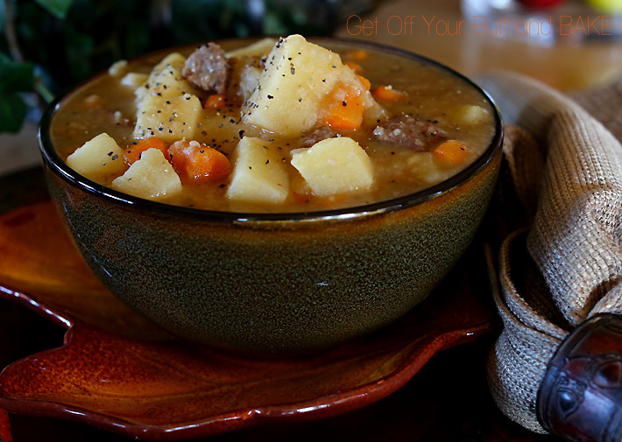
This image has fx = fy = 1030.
Q: Estimate how far from the lens the bowl rim located at (279, 215) is. (Unit: cm) No need to be exact.
A: It's roughly 31 cm from the lens.
Q: What is the true length of the bowl of stew located at (274, 185), not its size in pixels, in cm? No need to be exact.
A: Roughly 15 cm at its longest.
Q: What's the camera's distance to the speckled glaze bowl located at (274, 257), in cm? No need to be exact.
A: Roughly 32 cm from the viewpoint.
Q: Does the potato chunk located at (297, 87) measure less than 2 cm from side to side? Answer yes or no.
A: no
Q: Measure the width of the speckled glaze bowl located at (274, 257) from the image. (Unit: cm) No need to be exact.
A: Around 12 cm, I'd say.
Q: How long is the bowl rim located at (279, 215) from one end to the other, in cm? No need to be exact.
A: Probably 14 cm.
Q: What is the real-world size of the diced carrot located at (198, 161) at its longest, in cm? No need to be exact.
A: Around 2 cm, longest side.
